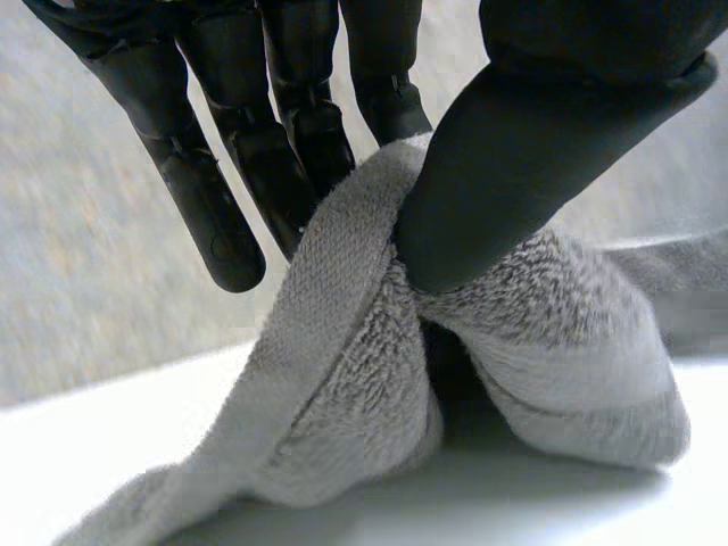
1. Ranking the spot at x=133, y=436 and the spot at x=107, y=386 by distance from the camera, which comes out farther?
The spot at x=107, y=386
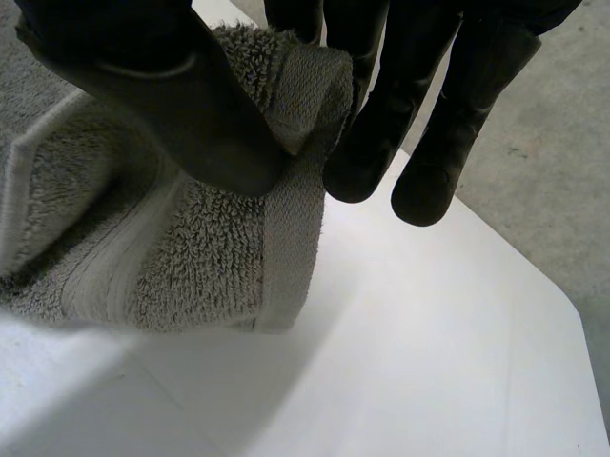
2. Ranking the spot at x=329, y=213 and the spot at x=285, y=108 by distance from the camera, which comes out farther?
The spot at x=329, y=213
